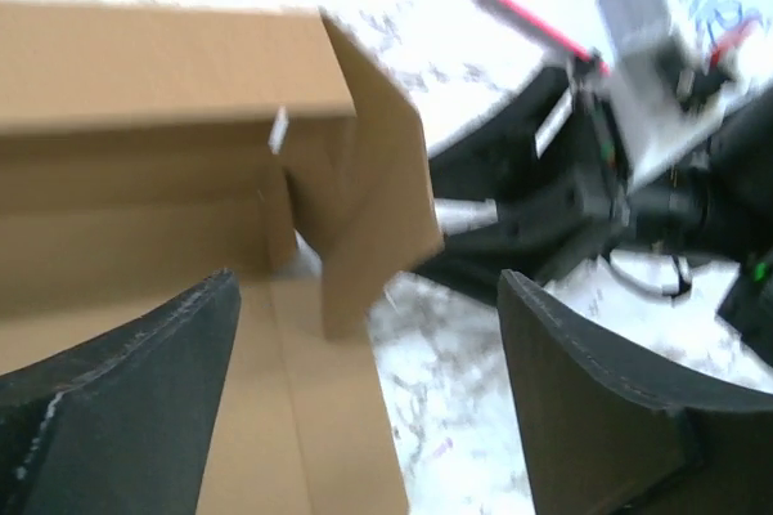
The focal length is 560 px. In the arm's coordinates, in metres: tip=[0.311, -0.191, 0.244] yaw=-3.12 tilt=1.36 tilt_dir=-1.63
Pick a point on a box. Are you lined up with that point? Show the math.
Box: pixel (68, 177)
Spot straight below the gripper: (238, 403)
Error right in the picture ≈ -0.113 m
Error up in the picture ≈ 0.107 m
Picture right, in the arm's axes = (cos(yaw), sin(yaw)) = (cos(-3.12), sin(-3.12)) = (-1.000, -0.022)
Picture up, in the arm's axes = (-sin(yaw), cos(yaw)) = (0.022, -1.000)
Move = error right × picture right + error up × picture up = -0.113 × (-1.000, -0.022) + 0.107 × (0.022, -1.000) = (0.115, -0.105) m
Goal = tip + move = (0.311, -0.191) + (0.115, -0.105) = (0.426, -0.296) m
Distance to move = √(0.115² + (-0.105)²) = 0.156 m
Lined up (within 0.02 m)? 0.156 ≥ 0.02, so no
